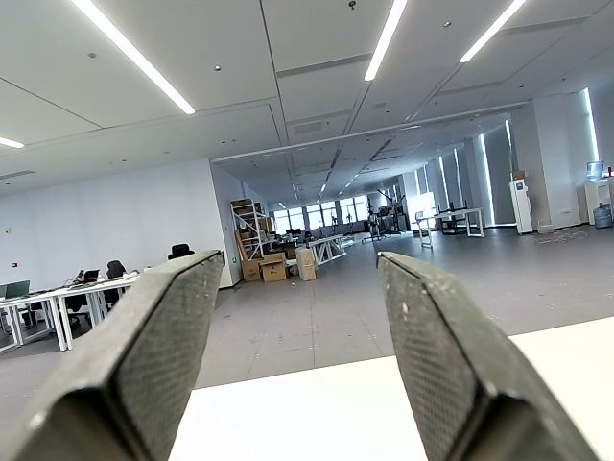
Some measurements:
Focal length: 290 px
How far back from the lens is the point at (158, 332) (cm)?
6.2cm
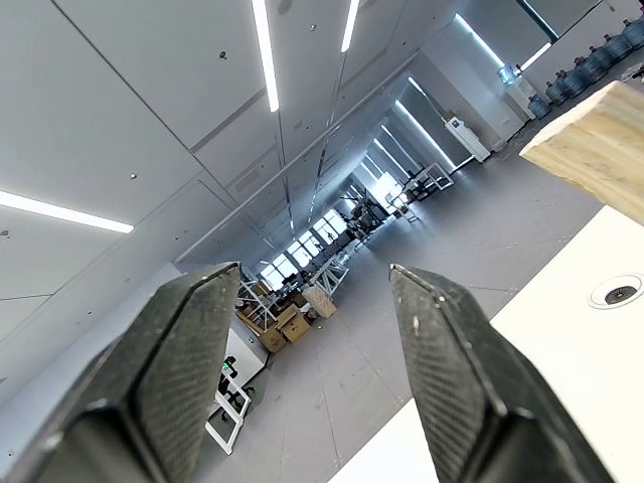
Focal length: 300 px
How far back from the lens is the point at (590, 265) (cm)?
41.1cm
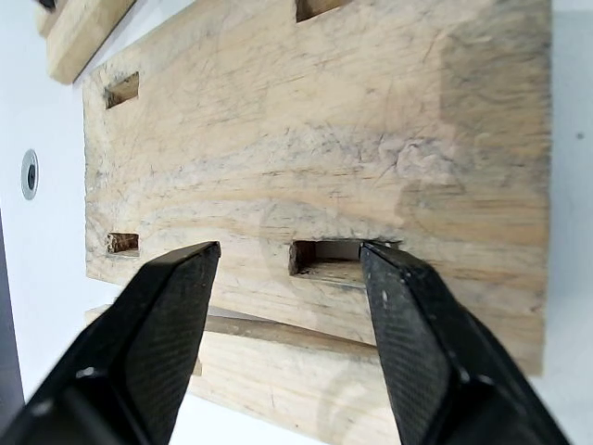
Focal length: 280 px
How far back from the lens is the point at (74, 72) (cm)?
22.9cm
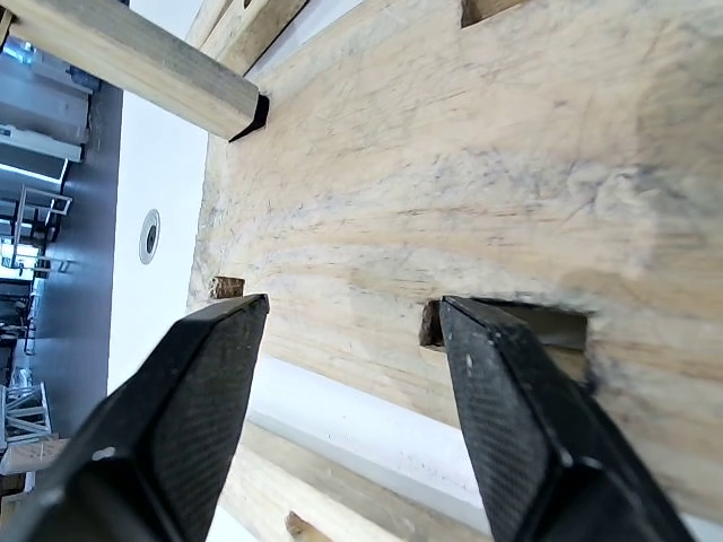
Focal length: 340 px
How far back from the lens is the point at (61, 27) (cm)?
13.9cm
